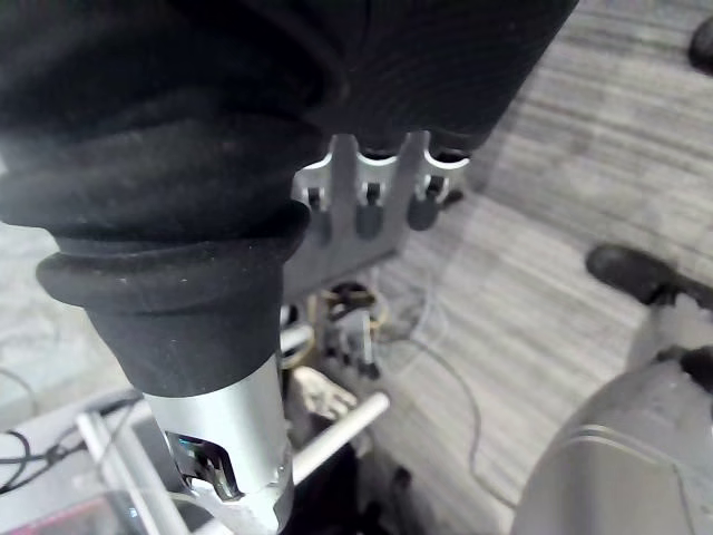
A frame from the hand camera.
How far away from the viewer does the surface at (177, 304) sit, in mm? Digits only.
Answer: 54
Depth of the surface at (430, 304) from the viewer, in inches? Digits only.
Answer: 32.5
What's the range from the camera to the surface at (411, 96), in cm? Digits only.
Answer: 7.2
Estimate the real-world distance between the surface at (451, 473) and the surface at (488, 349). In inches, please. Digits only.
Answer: 18.3
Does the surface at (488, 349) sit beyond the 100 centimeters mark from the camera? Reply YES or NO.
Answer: NO
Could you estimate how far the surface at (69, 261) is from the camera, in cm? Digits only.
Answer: 5.3
